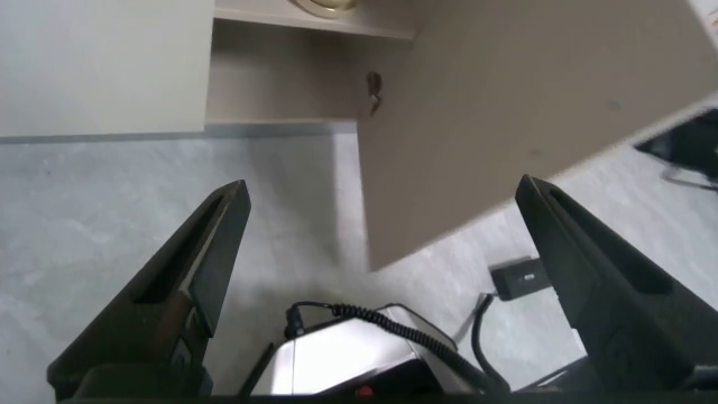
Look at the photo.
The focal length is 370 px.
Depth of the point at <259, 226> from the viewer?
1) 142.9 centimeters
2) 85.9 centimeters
2) 85.9 centimeters
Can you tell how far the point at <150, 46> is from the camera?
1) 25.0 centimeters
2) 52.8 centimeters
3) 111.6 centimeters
2) 52.8 centimeters
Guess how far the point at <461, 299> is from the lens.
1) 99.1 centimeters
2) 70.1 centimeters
1) 99.1 centimeters
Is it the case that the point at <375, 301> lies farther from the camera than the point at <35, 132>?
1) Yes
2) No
1) Yes
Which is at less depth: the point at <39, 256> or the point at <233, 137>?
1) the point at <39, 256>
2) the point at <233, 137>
1) the point at <39, 256>
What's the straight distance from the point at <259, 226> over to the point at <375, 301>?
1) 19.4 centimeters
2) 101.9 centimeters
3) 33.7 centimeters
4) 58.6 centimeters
3) 33.7 centimeters
